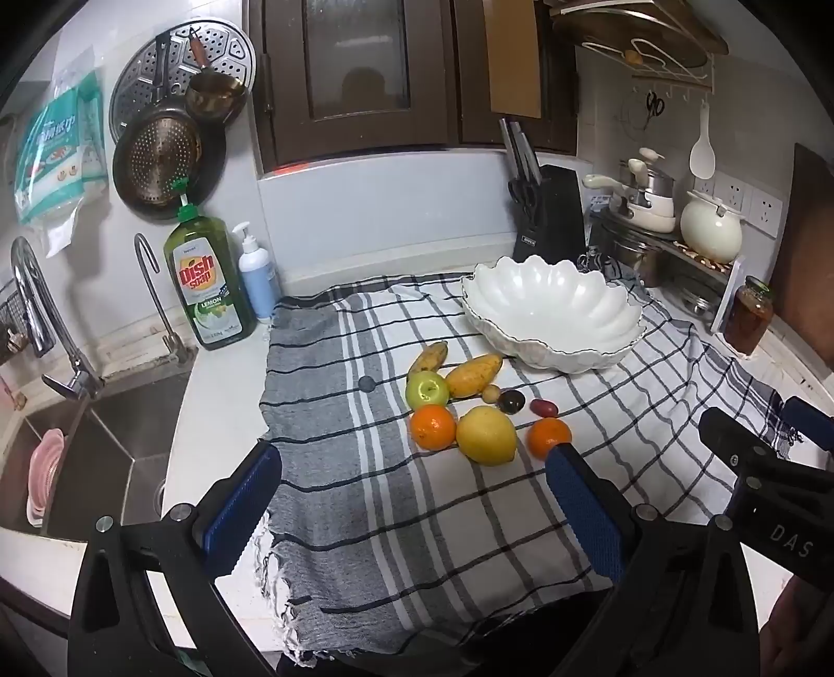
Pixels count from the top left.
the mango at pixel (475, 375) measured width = 0.041 meters.
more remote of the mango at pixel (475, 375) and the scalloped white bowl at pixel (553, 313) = The scalloped white bowl.
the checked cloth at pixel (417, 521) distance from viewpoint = 0.264 meters.
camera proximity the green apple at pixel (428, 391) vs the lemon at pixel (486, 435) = The lemon.
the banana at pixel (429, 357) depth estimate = 0.407 meters.
